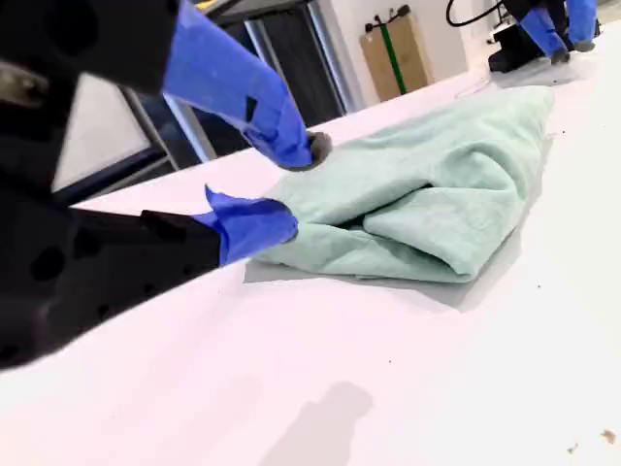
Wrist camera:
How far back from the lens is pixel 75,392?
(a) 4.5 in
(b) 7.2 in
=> b
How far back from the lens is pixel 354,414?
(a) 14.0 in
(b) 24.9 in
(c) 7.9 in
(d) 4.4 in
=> d
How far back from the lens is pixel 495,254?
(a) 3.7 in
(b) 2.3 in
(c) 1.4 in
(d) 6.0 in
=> d
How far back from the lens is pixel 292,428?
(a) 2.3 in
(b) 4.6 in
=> b
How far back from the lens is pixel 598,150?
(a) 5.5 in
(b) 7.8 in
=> b
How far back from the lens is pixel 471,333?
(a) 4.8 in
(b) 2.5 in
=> a
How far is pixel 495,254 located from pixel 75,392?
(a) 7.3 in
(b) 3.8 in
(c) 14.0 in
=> a
